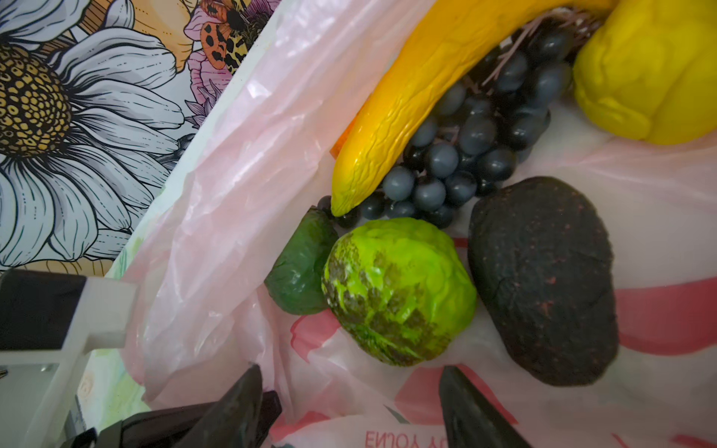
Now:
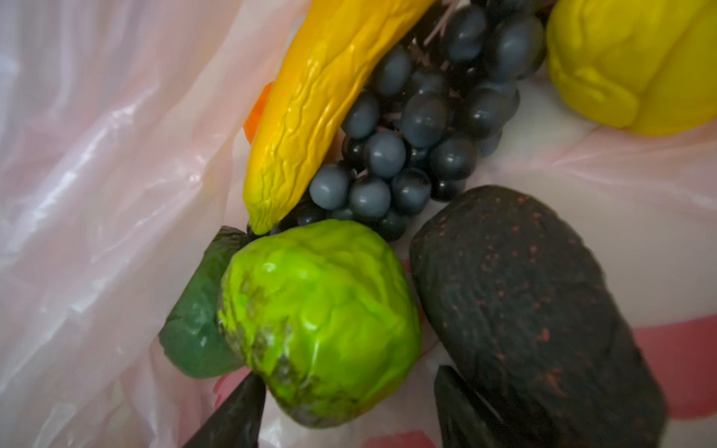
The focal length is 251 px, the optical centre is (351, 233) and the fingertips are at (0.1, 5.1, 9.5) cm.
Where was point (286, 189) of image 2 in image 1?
[368, 181]
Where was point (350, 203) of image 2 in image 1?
[414, 197]
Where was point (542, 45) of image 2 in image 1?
[570, 80]
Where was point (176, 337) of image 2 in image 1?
[285, 278]
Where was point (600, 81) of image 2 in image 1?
[619, 107]
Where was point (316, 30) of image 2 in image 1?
[410, 74]
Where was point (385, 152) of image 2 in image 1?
[443, 158]
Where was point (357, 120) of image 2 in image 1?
[421, 133]
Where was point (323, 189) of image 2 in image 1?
[394, 185]
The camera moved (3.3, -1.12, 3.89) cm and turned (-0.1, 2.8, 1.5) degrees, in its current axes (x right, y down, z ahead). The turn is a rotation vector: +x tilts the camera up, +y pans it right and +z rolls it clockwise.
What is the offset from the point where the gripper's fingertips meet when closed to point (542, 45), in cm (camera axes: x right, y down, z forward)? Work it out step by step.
Same point in image 1: (570, 80)
Lens distortion: small
Without the rotation = (570, 80) rotated by (0.1, -2.8, -1.5) degrees = (546, 80)
Shift in y = 80 - 45 = 35 px
Pixels from centre = 80 - 233 = -153 px
Depth = (focal length × move down - pixels from centre × move ahead) / shift = (251 × (-1.12) - (-153) × 3.89) / 35 = (-281.12 - (-595.17)) / 35 = 314.05 / 35 = 9.0 cm
Right of the camera ≈ 6.8 cm
Down from the camera ≈ -6.3 cm
From the fingertips = (right, down, depth) - fingertips = (6.8, -6.3, 9.0) - (0.1, 5.1, 9.5) = (6.7, -11.4, -0.5) cm
If I closed now, would that point be between the fingertips? no
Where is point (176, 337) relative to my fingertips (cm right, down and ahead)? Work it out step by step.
Same point in image 1: (285, 278)
Lens distortion: small
Without the rotation = (285, 278) rotated by (0.1, -2.8, -1.5) degrees = (273, 280)
Shift in x = 273 - 176 = 97 px
Pixels from centre = 273 - 351 = -78 px
Depth = (focal length × move right - pixels from centre × move ahead) / shift = (251 × 3.3 - (-78) × 3.89) / 97 = (828.3 - (-303.42)) / 97 = 1131.72 / 97 = 11.7 cm
Right of the camera ≈ -8.2 cm
Down from the camera ≈ 4.4 cm
From the fingertips = (right, down, depth) - fingertips = (-8.2, 4.4, 11.7) - (0.1, 5.1, 9.5) = (-8.3, -0.7, 2.2) cm
If I closed now, would that point be between the fingertips? no
